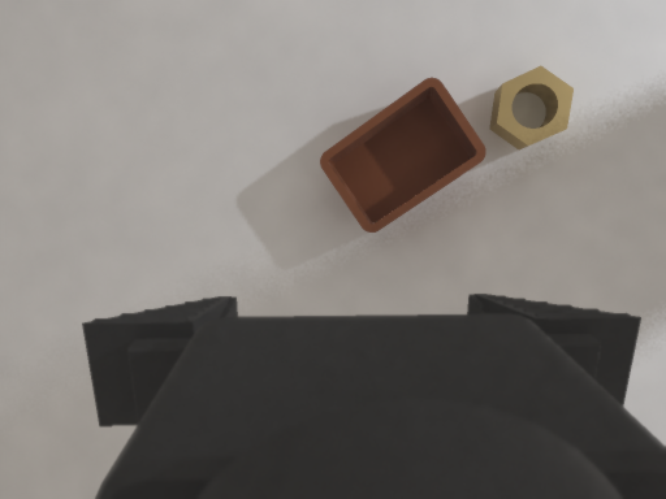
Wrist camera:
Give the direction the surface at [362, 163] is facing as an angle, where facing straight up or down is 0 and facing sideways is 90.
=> 0°
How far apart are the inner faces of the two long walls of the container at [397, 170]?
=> 46 millimetres
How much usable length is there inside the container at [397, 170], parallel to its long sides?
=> 72 millimetres
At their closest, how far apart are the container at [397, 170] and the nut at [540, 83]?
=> 15 millimetres
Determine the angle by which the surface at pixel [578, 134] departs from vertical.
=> 90°
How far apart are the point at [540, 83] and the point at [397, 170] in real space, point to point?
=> 93 millimetres
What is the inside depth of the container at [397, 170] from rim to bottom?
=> 28 millimetres
